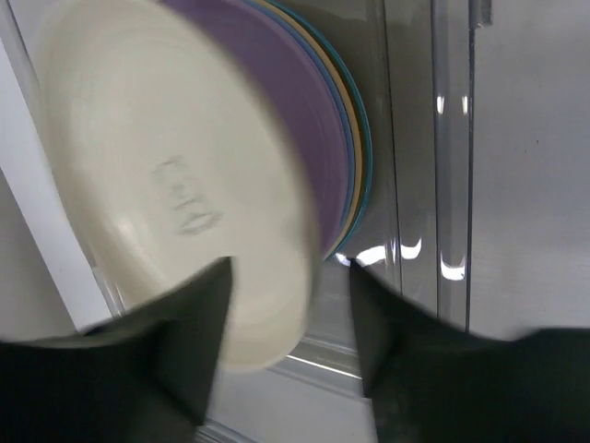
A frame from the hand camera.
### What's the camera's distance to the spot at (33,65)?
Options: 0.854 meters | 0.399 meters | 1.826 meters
0.399 meters

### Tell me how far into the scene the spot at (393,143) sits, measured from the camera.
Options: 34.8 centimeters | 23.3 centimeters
23.3 centimeters

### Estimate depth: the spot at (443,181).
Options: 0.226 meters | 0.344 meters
0.226 meters

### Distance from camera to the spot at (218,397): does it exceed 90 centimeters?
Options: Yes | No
No

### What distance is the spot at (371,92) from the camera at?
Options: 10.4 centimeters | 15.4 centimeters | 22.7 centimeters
22.7 centimeters

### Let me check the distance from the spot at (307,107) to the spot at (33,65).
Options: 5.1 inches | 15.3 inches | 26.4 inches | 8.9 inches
15.3 inches

